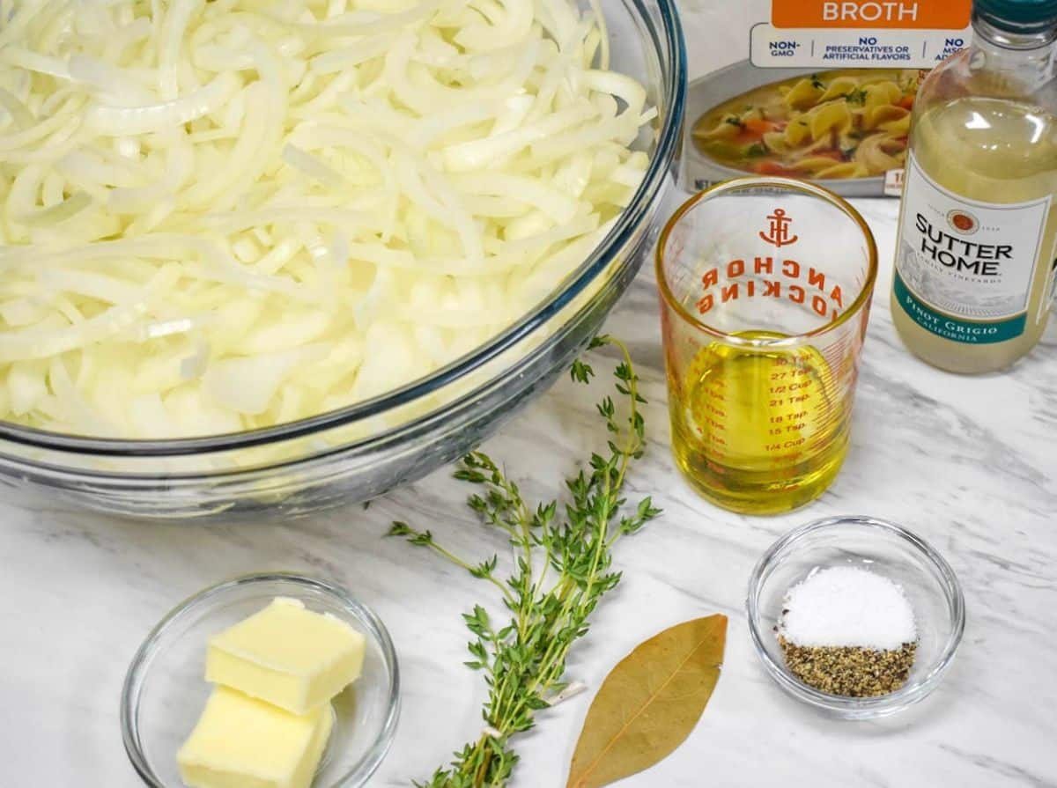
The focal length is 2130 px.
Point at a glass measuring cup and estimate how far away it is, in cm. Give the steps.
Pixel: (765, 336)
Edge pixels: (755, 513), (771, 178)
Apparent span = sqrt((771 - 755)**2 + (513 - 178)**2) = 335 px
Real span ~ 9.8 cm
Depth = focal length * real span / apparent span = 2130 * 9.8 / 335 = 62.3 cm
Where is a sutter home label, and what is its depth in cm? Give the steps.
Pixel: (965, 260)
Edge pixels: (912, 154), (1005, 338)
Apparent span = sqrt((1005 - 912)**2 + (338 - 154)**2) = 206 px
Real span ~ 5.9 cm
Depth = focal length * real span / apparent span = 2130 * 5.9 / 206 = 61.0 cm
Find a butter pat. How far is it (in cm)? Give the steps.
Pixel: (287, 656)
Edge pixels: (207, 656), (361, 656)
Apparent span = 361 - 207 = 154 px
Real span ~ 4.2 cm
Depth = focal length * real span / apparent span = 2130 * 4.2 / 154 = 58.1 cm
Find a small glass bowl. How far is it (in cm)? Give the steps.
Pixel: (877, 559)
Edge pixels: (752, 571), (960, 633)
Apparent span = sqrt((960 - 752)**2 + (633 - 571)**2) = 217 px
Real span ~ 6.2 cm
Depth = focal length * real span / apparent span = 2130 * 6.2 / 217 = 60.9 cm
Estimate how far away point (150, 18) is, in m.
0.632
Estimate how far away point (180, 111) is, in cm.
59.9
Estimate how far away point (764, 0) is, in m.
0.634
